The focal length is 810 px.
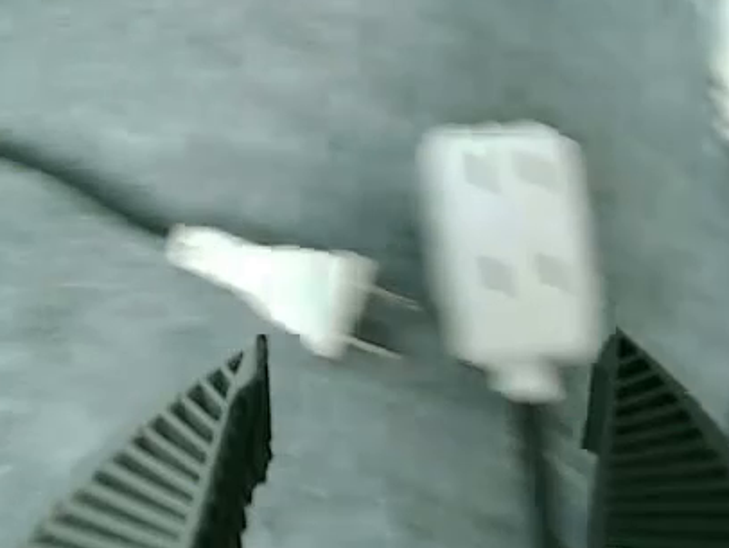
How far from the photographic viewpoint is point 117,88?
0.537 feet

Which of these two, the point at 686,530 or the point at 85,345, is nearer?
the point at 686,530

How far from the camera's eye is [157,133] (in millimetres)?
165

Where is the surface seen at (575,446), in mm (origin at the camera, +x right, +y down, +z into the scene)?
(44, 36, 176)

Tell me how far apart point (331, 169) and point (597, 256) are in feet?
0.194

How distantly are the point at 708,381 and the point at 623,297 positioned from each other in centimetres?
2.6

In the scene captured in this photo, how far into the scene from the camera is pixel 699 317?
17.7 cm

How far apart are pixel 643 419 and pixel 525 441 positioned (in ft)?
0.234

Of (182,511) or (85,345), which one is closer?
(182,511)

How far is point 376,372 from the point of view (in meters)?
0.171

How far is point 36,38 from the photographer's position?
16.2 centimetres

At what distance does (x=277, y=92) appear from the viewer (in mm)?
166

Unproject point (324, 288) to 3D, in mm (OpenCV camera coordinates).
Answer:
(-8, 3, 168)

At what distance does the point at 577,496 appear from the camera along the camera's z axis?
0.176 meters

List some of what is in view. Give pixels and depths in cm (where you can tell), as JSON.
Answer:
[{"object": "white two-prong plug", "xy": [282, 290], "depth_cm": 16.8}, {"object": "white outlet socket", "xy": [510, 248]}]

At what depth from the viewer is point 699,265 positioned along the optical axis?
176 millimetres
